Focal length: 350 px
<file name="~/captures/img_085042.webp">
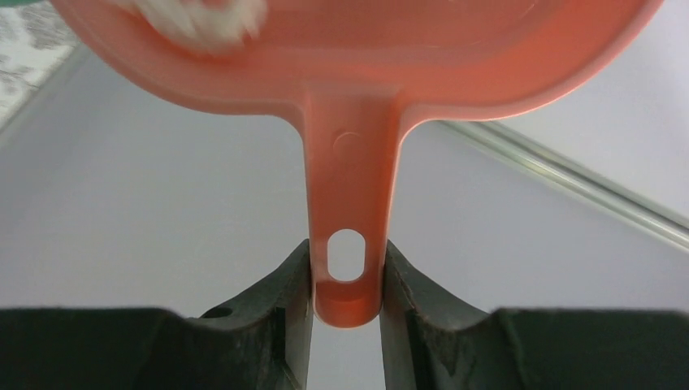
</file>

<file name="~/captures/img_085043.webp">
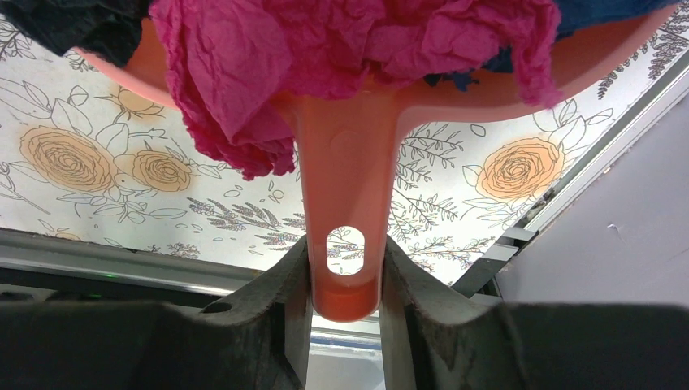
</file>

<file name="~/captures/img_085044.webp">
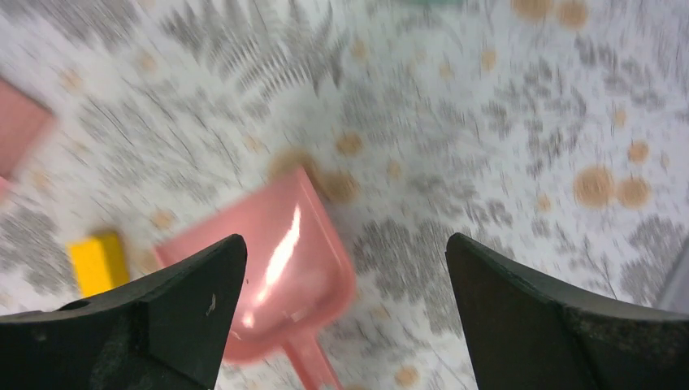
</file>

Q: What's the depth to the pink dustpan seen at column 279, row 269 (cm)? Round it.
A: 31 centimetres
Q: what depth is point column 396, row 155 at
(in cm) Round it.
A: 31 centimetres
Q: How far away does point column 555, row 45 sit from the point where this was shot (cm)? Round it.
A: 32 centimetres
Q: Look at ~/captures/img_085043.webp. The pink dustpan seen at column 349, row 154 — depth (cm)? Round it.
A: 9 centimetres
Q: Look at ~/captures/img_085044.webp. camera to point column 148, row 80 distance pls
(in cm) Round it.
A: 29 centimetres
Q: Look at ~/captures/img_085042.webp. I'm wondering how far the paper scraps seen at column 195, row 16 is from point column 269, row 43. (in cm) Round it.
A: 2 centimetres
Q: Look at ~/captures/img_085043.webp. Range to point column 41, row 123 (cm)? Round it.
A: 15 centimetres
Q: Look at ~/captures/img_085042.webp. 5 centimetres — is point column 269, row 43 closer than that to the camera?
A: no
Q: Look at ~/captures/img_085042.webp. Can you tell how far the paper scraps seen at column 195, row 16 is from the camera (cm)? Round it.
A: 9 centimetres
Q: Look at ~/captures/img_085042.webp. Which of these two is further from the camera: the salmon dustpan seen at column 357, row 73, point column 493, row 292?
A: point column 493, row 292
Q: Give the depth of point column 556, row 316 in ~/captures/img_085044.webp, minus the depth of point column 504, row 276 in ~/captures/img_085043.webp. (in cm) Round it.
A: -24 centimetres
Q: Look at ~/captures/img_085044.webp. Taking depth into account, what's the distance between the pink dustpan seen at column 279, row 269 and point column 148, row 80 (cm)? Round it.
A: 19 centimetres
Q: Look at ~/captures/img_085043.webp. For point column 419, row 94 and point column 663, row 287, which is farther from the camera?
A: point column 663, row 287
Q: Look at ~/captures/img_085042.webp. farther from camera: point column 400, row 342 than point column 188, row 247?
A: no
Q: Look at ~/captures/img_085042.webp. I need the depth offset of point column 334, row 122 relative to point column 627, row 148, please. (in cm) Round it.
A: -37 centimetres
